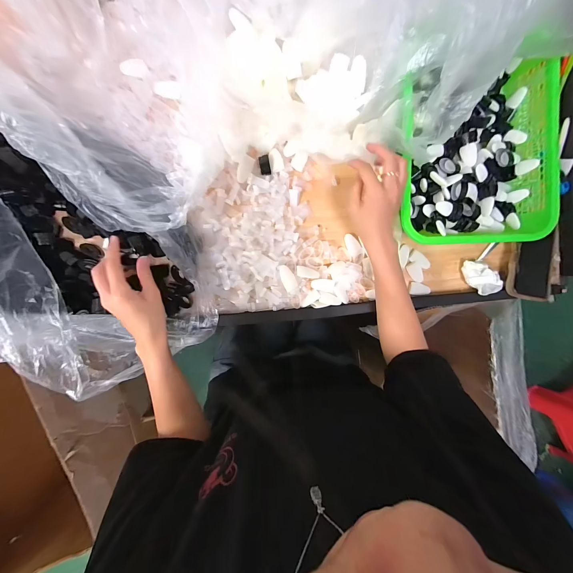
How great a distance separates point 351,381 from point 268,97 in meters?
0.525

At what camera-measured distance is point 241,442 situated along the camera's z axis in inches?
18.56

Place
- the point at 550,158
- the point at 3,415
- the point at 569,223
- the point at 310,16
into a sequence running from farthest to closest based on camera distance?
the point at 569,223
the point at 3,415
the point at 550,158
the point at 310,16

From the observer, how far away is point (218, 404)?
1.658ft

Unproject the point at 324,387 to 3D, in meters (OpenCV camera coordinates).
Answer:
(0.074, 0.197, 0.498)

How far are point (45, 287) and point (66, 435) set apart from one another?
0.354 m

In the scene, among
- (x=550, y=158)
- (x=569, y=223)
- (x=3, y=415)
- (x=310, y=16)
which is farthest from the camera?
(x=569, y=223)

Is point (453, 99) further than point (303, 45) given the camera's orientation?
No

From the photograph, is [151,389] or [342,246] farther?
[342,246]

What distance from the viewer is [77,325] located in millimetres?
392

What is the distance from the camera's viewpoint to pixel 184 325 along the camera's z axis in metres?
0.438

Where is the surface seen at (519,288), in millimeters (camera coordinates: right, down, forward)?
(492, 5, 539)

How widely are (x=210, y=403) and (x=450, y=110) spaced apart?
0.631 m

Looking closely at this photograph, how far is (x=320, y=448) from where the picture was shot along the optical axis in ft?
1.481

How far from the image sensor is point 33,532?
69.4 centimetres

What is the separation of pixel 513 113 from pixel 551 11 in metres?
0.175

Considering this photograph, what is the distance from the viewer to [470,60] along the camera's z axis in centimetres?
32.6

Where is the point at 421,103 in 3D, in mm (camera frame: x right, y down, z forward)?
(221, -300, 418)

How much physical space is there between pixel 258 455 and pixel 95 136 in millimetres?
575

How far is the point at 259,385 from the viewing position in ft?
1.684

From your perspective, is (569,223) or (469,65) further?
(569,223)

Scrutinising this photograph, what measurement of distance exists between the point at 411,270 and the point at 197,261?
0.405 m

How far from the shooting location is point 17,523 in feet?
2.290
